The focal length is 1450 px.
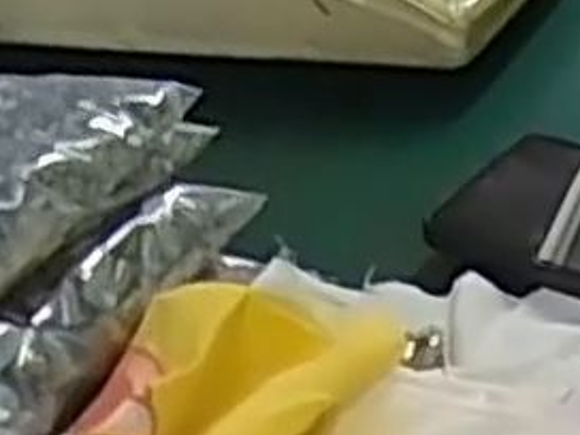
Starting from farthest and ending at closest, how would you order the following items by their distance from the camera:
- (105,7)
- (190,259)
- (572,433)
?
(105,7) > (190,259) > (572,433)

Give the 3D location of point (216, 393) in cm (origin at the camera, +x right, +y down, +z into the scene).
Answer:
(-2.1, 5.2, 45.1)

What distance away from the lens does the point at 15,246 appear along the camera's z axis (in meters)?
0.440

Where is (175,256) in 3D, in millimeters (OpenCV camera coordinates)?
(-37, 13, 498)

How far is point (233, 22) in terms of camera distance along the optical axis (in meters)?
0.703

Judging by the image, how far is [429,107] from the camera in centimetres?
72.0

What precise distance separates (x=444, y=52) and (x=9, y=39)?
9.29 inches

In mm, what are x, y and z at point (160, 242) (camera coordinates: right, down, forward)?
(-42, 8, 497)

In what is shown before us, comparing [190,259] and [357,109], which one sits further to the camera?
[357,109]

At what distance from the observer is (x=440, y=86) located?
69.8 cm

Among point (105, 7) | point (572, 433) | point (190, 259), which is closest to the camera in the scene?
point (572, 433)

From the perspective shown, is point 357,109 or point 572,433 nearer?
point 572,433

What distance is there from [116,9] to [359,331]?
0.292m

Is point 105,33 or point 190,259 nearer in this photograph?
point 190,259

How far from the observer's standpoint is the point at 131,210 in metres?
0.505

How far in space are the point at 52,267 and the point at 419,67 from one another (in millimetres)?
262

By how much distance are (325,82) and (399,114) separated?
42mm

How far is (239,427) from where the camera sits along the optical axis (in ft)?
1.420

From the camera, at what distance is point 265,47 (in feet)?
2.317

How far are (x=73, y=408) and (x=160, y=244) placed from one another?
0.216 ft

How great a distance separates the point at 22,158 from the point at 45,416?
0.080m

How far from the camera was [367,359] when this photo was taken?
1.549 ft

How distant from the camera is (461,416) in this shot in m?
0.450
